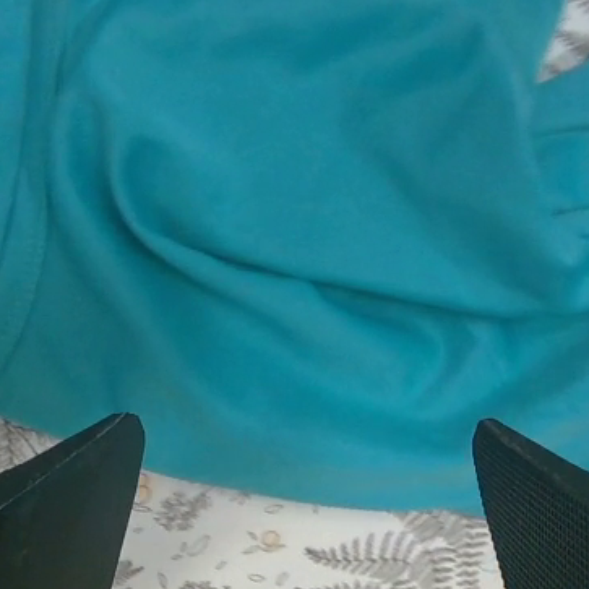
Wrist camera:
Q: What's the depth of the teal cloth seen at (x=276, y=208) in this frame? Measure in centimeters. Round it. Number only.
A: 24
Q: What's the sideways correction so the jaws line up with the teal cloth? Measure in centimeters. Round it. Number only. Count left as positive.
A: 1
